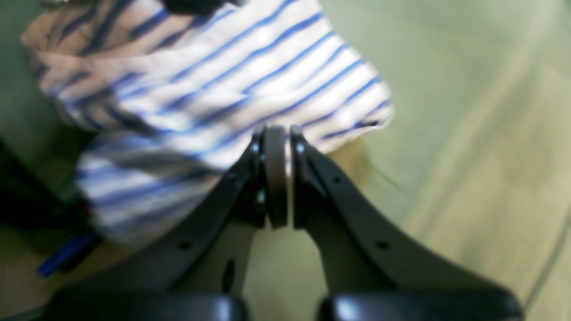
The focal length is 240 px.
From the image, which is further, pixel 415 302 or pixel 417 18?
pixel 417 18

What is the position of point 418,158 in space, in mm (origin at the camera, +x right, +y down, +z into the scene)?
(122, -2, 226)

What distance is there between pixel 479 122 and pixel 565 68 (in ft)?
0.451

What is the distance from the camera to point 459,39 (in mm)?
257

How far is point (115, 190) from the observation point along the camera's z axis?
14.7 centimetres

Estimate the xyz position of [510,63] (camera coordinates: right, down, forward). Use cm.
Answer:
(23.9, -10.4, 25.7)

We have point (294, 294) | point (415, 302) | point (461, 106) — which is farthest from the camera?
point (461, 106)

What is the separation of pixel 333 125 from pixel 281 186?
100mm

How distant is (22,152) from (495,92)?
441 millimetres

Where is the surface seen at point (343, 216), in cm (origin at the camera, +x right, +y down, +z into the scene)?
(1.6, 1.5, 6.6)

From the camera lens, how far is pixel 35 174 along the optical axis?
19.5cm

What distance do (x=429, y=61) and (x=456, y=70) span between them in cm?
3.0

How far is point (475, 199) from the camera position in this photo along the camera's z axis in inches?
8.79

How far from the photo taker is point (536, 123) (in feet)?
0.807

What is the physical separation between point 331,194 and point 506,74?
0.981 ft

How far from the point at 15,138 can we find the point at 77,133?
50 millimetres

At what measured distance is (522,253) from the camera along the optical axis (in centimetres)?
21.8

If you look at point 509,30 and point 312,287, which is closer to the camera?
point 312,287

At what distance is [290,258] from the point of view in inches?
7.77

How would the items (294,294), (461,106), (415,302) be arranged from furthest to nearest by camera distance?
(461,106)
(294,294)
(415,302)

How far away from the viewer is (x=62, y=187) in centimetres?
19.6

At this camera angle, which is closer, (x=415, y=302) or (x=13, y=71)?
(x=415, y=302)

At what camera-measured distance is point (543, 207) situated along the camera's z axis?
228mm
